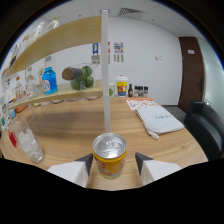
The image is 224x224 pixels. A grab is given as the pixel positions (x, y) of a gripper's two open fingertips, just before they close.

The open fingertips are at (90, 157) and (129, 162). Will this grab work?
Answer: Yes

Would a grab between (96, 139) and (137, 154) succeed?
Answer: Yes

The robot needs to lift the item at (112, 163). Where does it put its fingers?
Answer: [[88, 155], [131, 153]]

